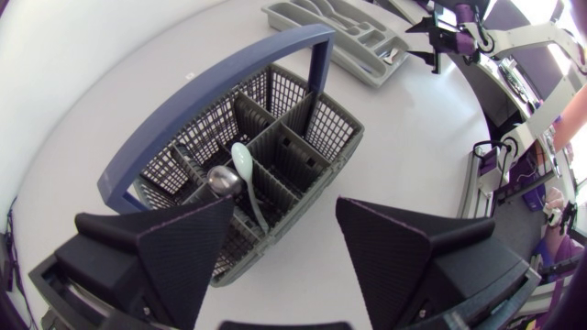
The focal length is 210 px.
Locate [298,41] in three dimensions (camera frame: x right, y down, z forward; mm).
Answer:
(9, -73, 127)

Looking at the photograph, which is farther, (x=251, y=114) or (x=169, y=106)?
(x=251, y=114)

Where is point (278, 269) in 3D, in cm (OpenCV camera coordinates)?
(-0.9, 16.1, 24.8)

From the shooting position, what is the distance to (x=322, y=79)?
0.215 meters

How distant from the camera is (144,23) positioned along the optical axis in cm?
41.6

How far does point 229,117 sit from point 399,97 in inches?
14.70

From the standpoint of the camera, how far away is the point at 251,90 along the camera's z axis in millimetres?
262

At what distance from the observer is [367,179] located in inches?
12.51

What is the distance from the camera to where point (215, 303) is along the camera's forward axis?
0.215 meters

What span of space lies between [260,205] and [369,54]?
0.404 metres

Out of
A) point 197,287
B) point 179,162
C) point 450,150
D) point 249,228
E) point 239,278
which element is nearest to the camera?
point 197,287

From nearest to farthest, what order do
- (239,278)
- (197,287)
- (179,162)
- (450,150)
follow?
1. (197,287)
2. (179,162)
3. (239,278)
4. (450,150)

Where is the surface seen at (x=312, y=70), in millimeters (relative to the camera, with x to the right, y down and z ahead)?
(29, -84, 207)

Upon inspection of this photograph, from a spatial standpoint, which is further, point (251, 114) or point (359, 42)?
point (359, 42)

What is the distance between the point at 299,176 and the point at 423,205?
238 millimetres

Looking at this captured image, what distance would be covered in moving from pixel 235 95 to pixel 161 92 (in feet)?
0.795

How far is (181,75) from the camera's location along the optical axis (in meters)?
0.394

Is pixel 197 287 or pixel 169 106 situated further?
pixel 169 106

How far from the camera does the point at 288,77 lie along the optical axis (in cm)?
25.2

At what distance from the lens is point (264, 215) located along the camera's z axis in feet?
0.896

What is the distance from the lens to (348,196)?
0.303 meters

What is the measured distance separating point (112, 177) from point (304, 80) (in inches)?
8.76

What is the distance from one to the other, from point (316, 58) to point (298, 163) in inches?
4.85
